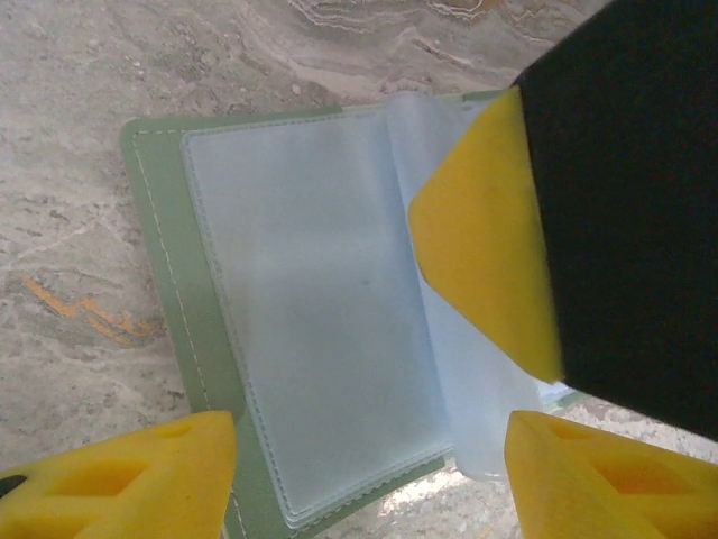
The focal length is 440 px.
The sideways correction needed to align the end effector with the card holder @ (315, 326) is 0.6 inches to the left.
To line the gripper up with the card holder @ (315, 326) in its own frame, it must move 0.4 inches up.
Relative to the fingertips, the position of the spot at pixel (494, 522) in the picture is lower.
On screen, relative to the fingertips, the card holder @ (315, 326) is higher.
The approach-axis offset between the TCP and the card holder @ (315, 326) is 1.1 inches.
